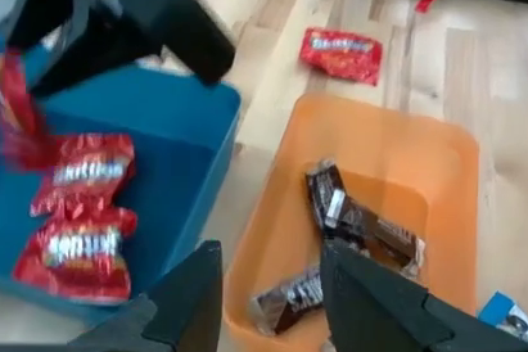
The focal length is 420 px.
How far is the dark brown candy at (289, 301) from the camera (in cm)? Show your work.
Actual size ≈ 2.6 cm
Edge pixels: (280, 283), (300, 320)
Size in pixels = sqrt((300 - 280)^2 + (320 - 283)^2) = 42 px
Distance from the camera = focal length * actual size / size in pixels = 420 * 2.6 / 42 = 26.0 cm
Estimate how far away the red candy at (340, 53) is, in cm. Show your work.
Actual size ≈ 8.1 cm
Edge pixels: (303, 45), (379, 63)
Size in pixels = sqrt((379 - 303)^2 + (63 - 45)^2) = 78 px
Distance from the camera = focal length * actual size / size in pixels = 420 * 8.1 / 78 = 43.6 cm
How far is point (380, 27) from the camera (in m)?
0.47
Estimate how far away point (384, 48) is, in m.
0.45
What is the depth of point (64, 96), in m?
0.37
